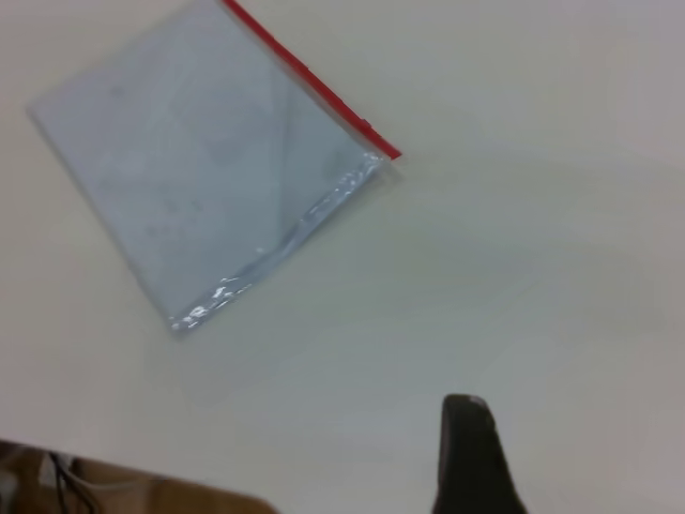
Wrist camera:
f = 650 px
Operator: At which pixel can you see the bag, and how far away, in cm?
Robot: (202, 149), 59 cm
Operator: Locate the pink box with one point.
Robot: not in view
